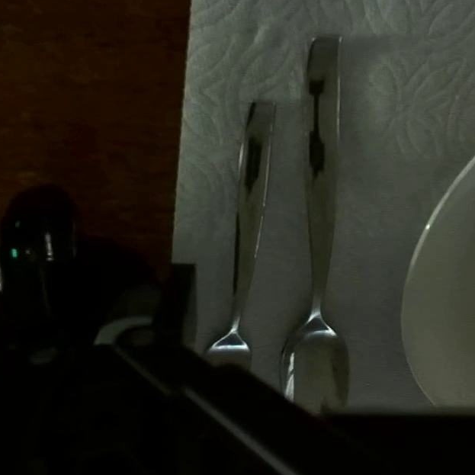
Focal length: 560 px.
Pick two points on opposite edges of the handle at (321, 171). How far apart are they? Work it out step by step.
True size ≈ 12.7 cm
Opposite edges: (321, 303), (323, 37)
Apparent size = √((323 − 321)² + (303 − 37)²) = 266 px
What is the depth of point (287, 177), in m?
0.254
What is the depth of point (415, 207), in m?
0.267
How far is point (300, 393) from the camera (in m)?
0.287
